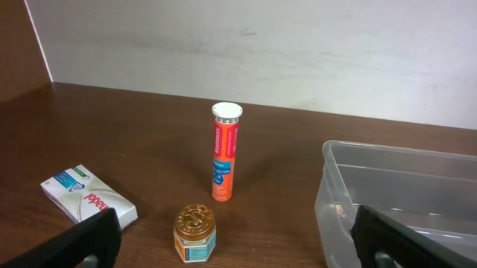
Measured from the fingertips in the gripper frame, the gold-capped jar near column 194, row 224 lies 4.3 cm to the left, 11.2 cm down and 10.3 cm forward.
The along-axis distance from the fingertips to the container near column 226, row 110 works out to 19.0 cm.
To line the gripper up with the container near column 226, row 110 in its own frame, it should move 1.5 cm to the left and 2.5 cm down.
